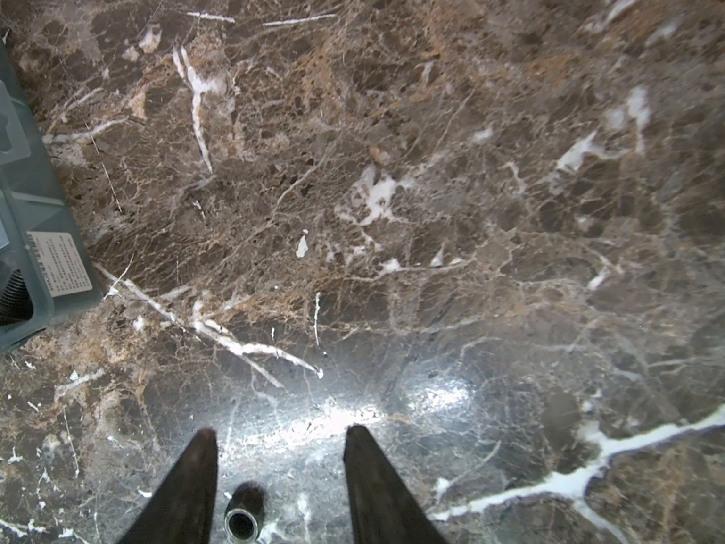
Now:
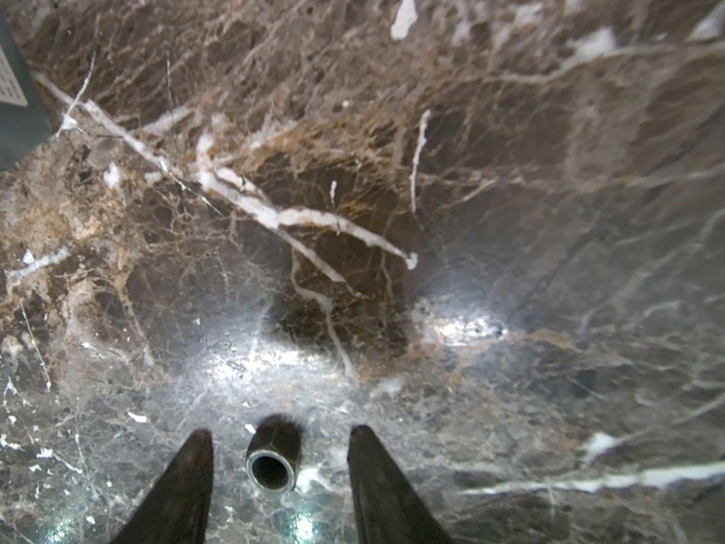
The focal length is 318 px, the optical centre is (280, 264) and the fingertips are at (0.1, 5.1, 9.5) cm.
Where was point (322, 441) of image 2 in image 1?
[277, 500]
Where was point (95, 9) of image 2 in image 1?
[135, 232]
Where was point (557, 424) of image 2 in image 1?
[417, 474]
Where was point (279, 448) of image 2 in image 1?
[247, 506]
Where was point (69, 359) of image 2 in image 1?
[96, 450]
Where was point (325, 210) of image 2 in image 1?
[269, 344]
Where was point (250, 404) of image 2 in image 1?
[227, 476]
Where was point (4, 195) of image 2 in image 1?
[62, 334]
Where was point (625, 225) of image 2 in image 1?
[424, 352]
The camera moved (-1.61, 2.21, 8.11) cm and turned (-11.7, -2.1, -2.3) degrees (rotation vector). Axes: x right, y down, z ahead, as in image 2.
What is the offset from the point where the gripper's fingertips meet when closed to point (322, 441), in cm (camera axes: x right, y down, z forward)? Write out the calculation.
Match in image 1: (277, 500)
Lens distortion: small
With the camera's turn undone = (277, 500) rotated by (11.7, 2.1, 2.3) degrees = (281, 411)
Disparity in x = 281 − 322 = -41 px
Pixels from centre = 281 − 280 = 1 px
Depth = (focal length × move right − pixels from centre × move ahead) ÷ disparity = (318 × (-1.61) − 1 × 8.11) ÷ (-41) = (-511.98 − 8.11) ÷ (-41) = -520.09 ÷ (-41) = 12.7 cm
Right of the camera ≈ 1.7 cm
Down from the camera ≈ 6.6 cm
From the fingertips = (right, down, depth) − fingertips = (1.7, 6.6, 12.7) − (0.1, 5.1, 9.5) = (1.6, 1.5, 3.2) cm
If I closed now, would that point be between the fingertips? no
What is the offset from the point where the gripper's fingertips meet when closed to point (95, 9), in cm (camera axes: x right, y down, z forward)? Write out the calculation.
Match in image 1: (135, 232)
Lens distortion: small
With the camera's turn undone = (135, 232) rotated by (11.7, 2.1, 2.3) degrees = (146, 159)
Disparity in y = 159 − 9 = 150 px
Pixels from centre = 159 − 264 = -105 px
Depth = (focal length × move down − pixels from centre × move ahead) ÷ disparity = (318 × 2.21 − (-105) × 8.11) ÷ 150 = (702.78 − (-851.55)) ÷ 150 = 1554.33 ÷ 150 = 10.4 cm
Right of the camera ≈ -6.1 cm
Down from the camera ≈ -7.8 cm
From the fingertips = (right, down, depth) − fingertips = (-6.1, -7.8, 10.4) − (0.1, 5.1, 9.5) = (-6.2, -12.9, 0.9) cm
If I closed now, would that point be between the fingertips? no
